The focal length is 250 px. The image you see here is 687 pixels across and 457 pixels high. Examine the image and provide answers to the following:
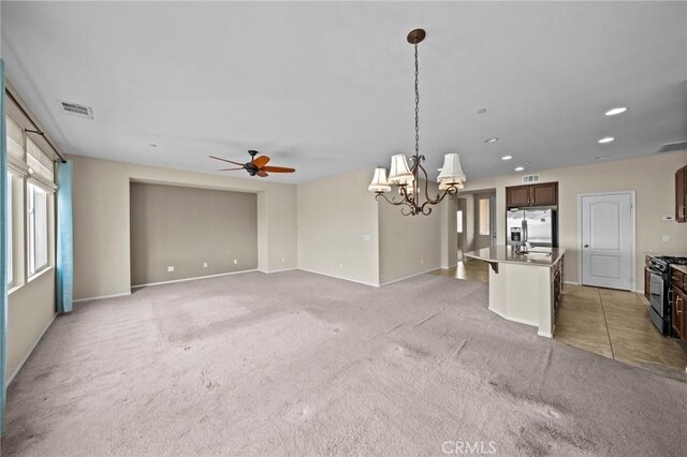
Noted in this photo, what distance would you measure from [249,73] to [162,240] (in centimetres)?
540

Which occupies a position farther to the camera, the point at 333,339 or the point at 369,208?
the point at 369,208

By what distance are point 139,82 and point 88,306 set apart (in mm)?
4085

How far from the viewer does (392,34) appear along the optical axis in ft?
5.52

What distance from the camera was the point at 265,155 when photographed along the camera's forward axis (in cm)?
446

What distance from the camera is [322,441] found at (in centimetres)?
160

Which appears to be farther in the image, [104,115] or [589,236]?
[589,236]

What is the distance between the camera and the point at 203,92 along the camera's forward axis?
7.91ft

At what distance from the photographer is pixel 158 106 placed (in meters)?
2.70

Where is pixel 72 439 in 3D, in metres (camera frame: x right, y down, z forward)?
(-1.72, 1.34, 1.62)

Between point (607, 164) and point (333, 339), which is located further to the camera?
point (607, 164)

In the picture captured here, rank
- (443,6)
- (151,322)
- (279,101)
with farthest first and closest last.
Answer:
(151,322) → (279,101) → (443,6)

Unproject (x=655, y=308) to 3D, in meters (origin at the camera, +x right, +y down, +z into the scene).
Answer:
(4.04, 1.04, 3.30)

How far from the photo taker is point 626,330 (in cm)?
316

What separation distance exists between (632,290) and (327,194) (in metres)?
6.51

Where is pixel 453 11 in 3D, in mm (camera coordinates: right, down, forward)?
(651, -1286, 1507)

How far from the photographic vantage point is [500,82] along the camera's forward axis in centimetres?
223

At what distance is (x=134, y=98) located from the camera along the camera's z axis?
2.52 m

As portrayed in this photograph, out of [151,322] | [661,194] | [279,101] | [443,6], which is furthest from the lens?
[661,194]

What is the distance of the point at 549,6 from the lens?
148 centimetres

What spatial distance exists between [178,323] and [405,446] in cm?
327

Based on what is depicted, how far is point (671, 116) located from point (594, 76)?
1.85 metres

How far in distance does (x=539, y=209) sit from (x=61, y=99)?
807 centimetres
